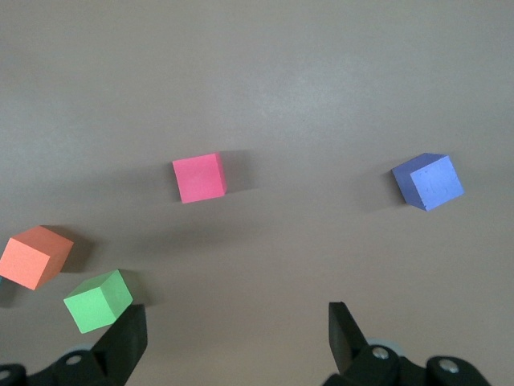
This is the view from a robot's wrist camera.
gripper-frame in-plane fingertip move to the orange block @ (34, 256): Left 301mm and down 59mm.
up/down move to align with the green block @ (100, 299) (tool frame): Down 125mm.
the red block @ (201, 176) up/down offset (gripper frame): Up 54mm.
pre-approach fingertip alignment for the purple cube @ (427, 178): Right 248mm and up 50mm.
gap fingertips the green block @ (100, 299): 369mm.
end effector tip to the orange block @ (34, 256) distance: 405mm.
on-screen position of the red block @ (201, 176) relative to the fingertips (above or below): Above.
